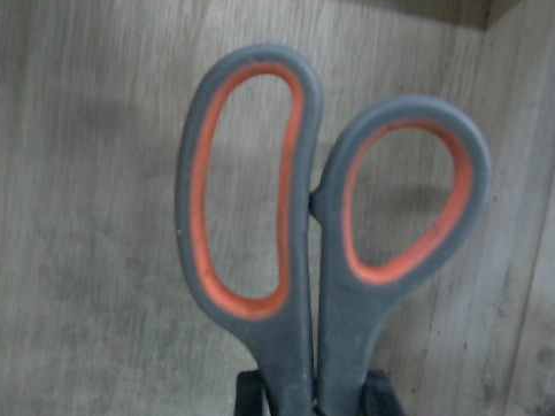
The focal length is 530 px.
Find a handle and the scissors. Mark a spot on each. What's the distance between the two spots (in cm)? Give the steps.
Handle: at (271, 323), depth ≈ 14.0 cm
Scissors: at (314, 406), depth ≈ 14.8 cm
Offset in the image plane ≈ 2.7 cm
Depth offset = 14.8 − 14.0 = 0.8 cm
Distance = √(offset in the image plane² + depth offset²) = √(2.7² + 0.8²) = 2.8 cm
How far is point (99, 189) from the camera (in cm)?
17.4
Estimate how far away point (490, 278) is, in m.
0.181
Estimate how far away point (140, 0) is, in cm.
16.8
